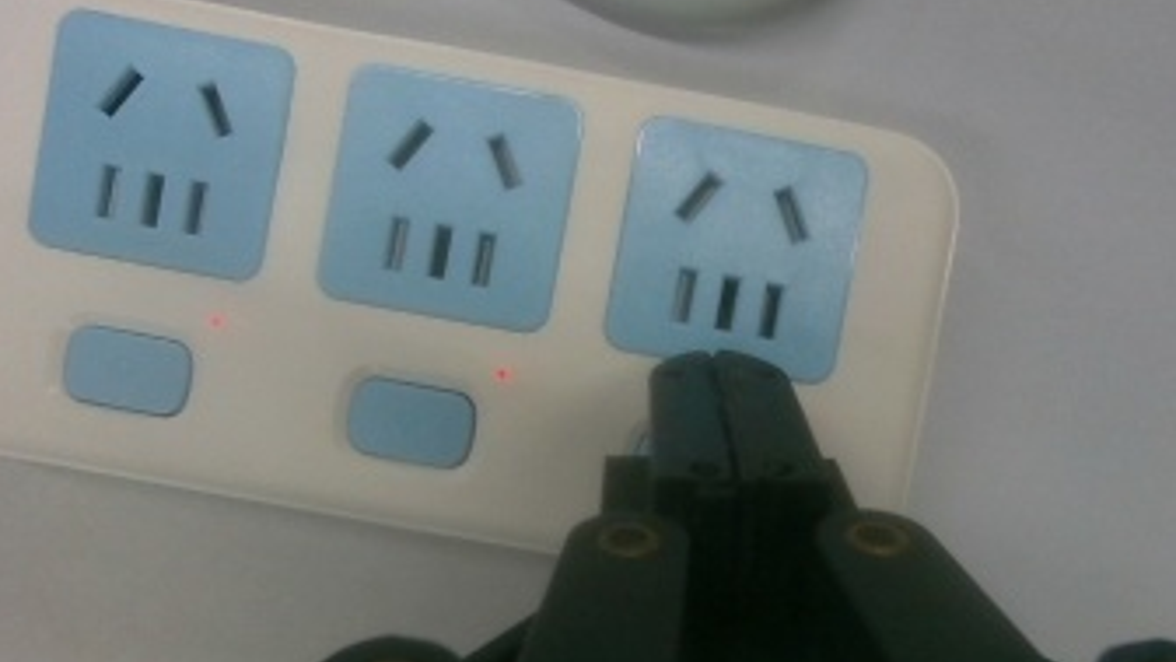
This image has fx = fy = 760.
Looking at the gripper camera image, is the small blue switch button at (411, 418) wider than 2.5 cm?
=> nope
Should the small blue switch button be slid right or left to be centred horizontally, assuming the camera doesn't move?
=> right
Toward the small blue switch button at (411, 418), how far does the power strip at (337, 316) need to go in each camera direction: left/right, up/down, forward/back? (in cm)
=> right 1.0 cm, down 1.4 cm, forward 0.1 cm
